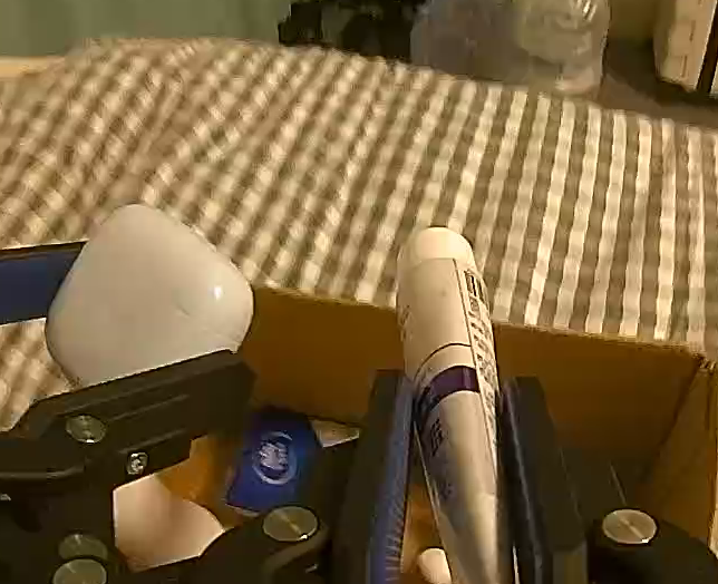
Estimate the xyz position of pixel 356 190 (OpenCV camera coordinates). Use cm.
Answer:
(-0.2, -6.2, 41.8)

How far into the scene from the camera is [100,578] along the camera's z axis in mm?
72

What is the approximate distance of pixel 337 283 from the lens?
0.384 m

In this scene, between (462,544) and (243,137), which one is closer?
(462,544)

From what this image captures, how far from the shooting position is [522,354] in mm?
239

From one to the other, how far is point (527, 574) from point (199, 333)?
94mm

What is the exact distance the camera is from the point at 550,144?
0.431 meters

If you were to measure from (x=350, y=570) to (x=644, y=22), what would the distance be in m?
2.258

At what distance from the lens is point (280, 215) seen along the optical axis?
1.315ft

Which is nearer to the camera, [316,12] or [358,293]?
[358,293]

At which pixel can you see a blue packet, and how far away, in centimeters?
(270,460), 30.0 centimeters

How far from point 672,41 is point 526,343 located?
1.711 metres

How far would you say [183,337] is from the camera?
15.0 cm

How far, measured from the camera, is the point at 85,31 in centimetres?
116.0

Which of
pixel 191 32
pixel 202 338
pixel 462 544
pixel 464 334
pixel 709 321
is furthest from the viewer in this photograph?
pixel 191 32

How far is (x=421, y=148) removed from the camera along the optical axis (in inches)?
17.10

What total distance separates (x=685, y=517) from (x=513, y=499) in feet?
0.476

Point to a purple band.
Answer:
(448, 385)

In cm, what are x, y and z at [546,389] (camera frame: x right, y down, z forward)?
(7.0, 3.8, 25.0)
